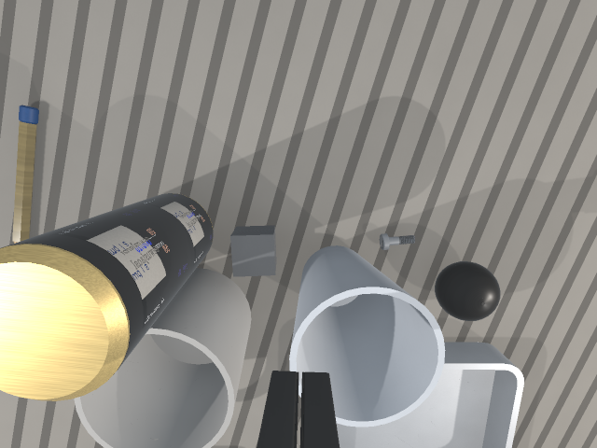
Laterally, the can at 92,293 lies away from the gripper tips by sixty-one millimetres to the left.
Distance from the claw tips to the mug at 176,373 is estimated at one hundred fifty-seven millimetres.
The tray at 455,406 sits two hundred eighteen millimetres from the gripper's fingertips.
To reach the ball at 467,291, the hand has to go right.
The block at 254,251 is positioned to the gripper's left.
